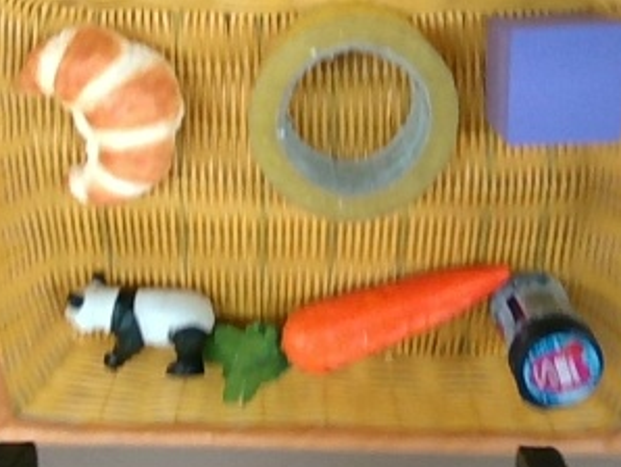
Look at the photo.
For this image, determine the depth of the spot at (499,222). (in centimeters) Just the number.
49.0
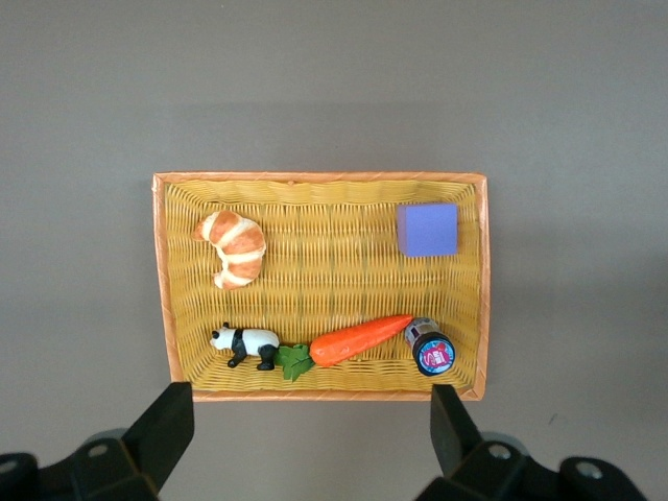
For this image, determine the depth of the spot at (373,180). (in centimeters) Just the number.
47.5
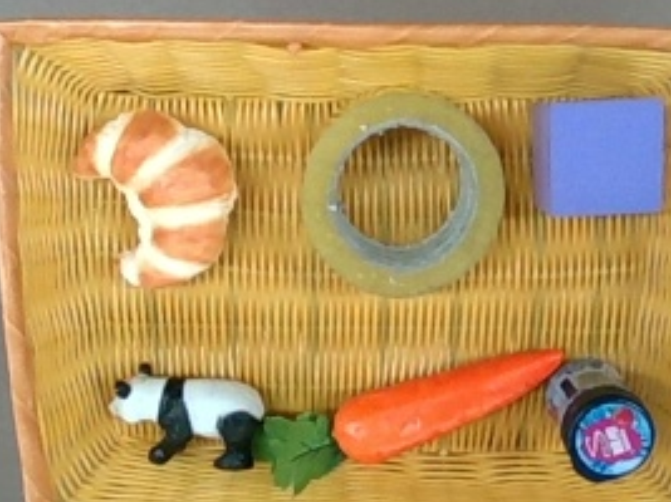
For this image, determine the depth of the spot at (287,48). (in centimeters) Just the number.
52.0
